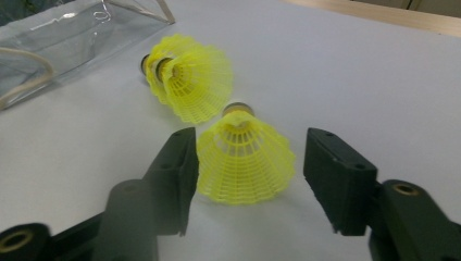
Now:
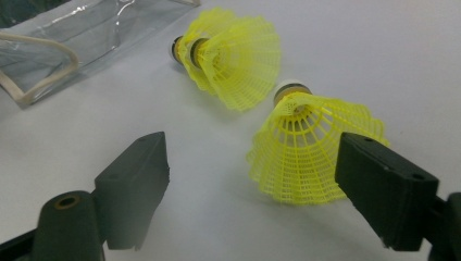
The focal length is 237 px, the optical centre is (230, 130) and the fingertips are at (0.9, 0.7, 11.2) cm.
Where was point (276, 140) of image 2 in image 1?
[219, 150]
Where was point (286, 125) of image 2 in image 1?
[230, 137]
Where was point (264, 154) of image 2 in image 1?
[206, 162]
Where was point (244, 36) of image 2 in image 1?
[202, 58]
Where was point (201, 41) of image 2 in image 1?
[166, 60]
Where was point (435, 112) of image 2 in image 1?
[353, 130]
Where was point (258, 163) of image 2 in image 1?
[199, 169]
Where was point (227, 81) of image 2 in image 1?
[187, 96]
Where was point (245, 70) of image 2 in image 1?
[203, 87]
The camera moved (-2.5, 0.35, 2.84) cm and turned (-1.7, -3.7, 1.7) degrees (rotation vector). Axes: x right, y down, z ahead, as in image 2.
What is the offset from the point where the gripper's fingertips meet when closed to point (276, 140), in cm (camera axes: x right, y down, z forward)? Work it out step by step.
Match in image 1: (219, 150)
Lens distortion: small
With the camera's turn undone = (219, 150) rotated by (1.7, 3.7, -1.7) degrees = (235, 143)
Disparity in x = 235 - 276 = -41 px
Pixels from centre = 235 - 230 = 5 px
Depth = (focal length · move right - pixels from centre · move ahead) / disparity = (237 · (-2.5) - 5 · 2.84) / (-41) = (-592.5 - 14.2) / (-41) = -606.7 / (-41) = 14.8 cm
Right of the camera = (x - centre x) · depth / focal length = (276 - 230) · 14.8 / 237 = 2.9 cm
Down from the camera = (y - centre y) · depth / focal length = (140 - 130) · 14.8 / 237 = 0.6 cm
Offset = (right, down, depth) - fingertips = (2.9, 0.6, 14.8) - (0.9, 0.7, 11.2) = (2.0, -0.1, 3.6) cm
Between the fingers? no
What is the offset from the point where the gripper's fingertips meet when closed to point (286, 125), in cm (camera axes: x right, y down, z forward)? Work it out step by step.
Match in image 1: (230, 137)
Lens distortion: small
With the camera's turn undone = (230, 137) rotated by (1.7, 3.7, -1.7) degrees = (245, 130)
Disparity in x = 245 - 286 = -41 px
Pixels from centre = 245 - 230 = 15 px
Depth = (focal length · move right - pixels from centre · move ahead) / disparity = (237 · (-2.5) - 15 · 2.84) / (-41) = (-592.5 - 42.6) / (-41) = -635.1 / (-41) = 15.5 cm
Right of the camera = (x - centre x) · depth / focal length = (286 - 230) · 15.5 / 237 = 3.7 cm
Down from the camera = (y - centre y) · depth / focal length = (125 - 130) · 15.5 / 237 = -0.3 cm
Offset = (right, down, depth) - fingertips = (3.7, -0.3, 15.5) - (0.9, 0.7, 11.2) = (2.8, -1.0, 4.3) cm
Between the fingers? no
